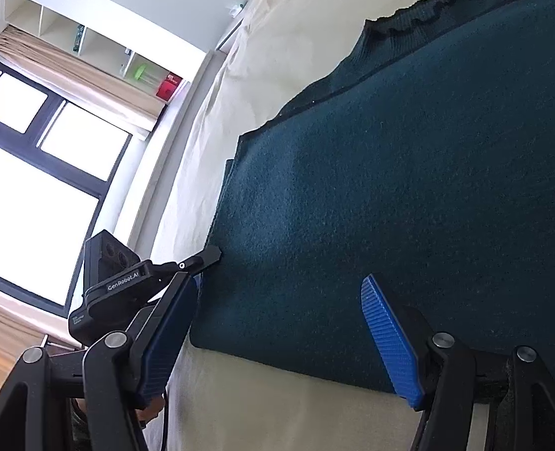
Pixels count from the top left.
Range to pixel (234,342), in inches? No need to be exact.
Roughly 10 inches
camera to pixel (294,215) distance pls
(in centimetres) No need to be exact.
Roughly 25 centimetres
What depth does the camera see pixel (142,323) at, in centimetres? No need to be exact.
Roughly 9 centimetres
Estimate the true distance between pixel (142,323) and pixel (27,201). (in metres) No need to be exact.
Roughly 2.45 metres
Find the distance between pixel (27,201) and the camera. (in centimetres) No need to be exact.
Roughly 173 centimetres
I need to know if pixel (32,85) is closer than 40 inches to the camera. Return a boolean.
False
